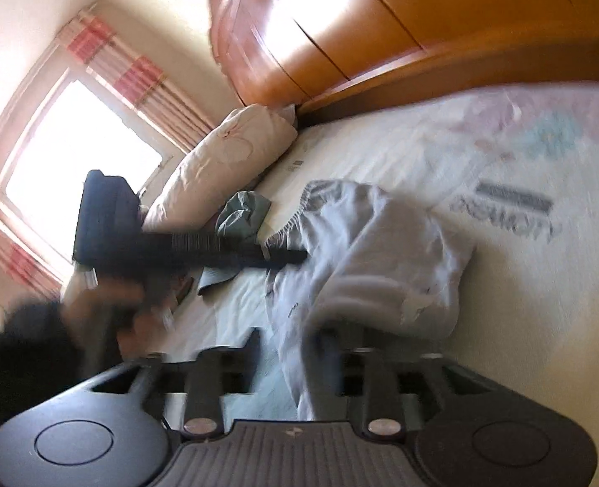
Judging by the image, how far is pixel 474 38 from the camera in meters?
0.25

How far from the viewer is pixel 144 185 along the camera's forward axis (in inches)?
96.24

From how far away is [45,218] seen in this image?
223.8 centimetres

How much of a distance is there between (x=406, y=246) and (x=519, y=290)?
7.8cm

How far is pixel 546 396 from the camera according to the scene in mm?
100

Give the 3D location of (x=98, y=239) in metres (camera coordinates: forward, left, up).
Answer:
(0.190, 0.144, 0.005)

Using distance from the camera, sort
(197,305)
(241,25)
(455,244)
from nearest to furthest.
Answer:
(455,244)
(197,305)
(241,25)

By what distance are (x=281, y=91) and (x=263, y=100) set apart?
0.906ft

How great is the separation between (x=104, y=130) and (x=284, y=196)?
2.51 metres

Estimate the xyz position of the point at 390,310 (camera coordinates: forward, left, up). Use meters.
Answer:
(0.149, -0.046, -0.033)

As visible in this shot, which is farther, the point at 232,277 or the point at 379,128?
the point at 232,277

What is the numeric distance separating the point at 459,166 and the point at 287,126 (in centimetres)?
67.3

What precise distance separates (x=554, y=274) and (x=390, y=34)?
0.42 m

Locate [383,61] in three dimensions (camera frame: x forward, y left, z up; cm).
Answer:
(45.7, -14.4, 31.6)

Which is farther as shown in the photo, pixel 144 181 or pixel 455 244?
pixel 144 181

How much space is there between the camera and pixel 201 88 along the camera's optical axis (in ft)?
7.38

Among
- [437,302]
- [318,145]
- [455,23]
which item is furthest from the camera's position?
[318,145]

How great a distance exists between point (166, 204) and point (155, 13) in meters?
1.75

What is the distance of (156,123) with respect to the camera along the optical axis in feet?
7.10

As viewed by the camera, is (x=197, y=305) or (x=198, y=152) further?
(x=198, y=152)

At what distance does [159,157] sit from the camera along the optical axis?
247.0 cm

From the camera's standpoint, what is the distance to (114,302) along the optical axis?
20.8 cm

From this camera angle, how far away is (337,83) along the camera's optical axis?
654mm
